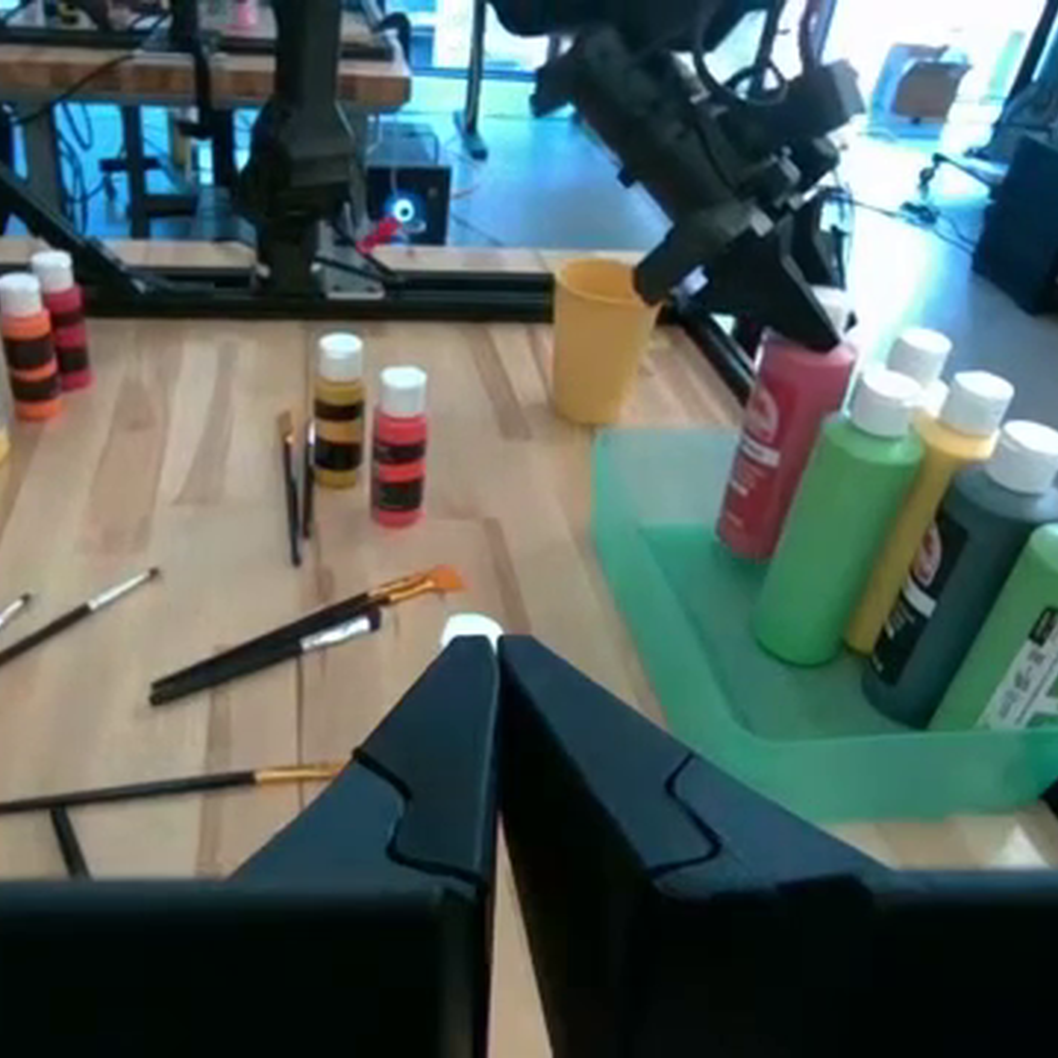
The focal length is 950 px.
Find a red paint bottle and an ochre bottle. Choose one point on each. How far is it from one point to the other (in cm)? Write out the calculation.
Red paint bottle: pixel (398, 489), depth: about 58.2 cm
Ochre bottle: pixel (339, 354), depth: about 58.3 cm
Gap across the image: about 9.0 cm
Depth gap = 58.3 - 58.2 = 0.1 cm
Straight-line distance = sqrt(gap across the image^2 + depth gap^2) = sqrt(9.0^2 + 0.1^2) = 9.0 cm
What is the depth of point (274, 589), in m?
0.542
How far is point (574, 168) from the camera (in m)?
3.894
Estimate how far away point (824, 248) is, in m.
0.493
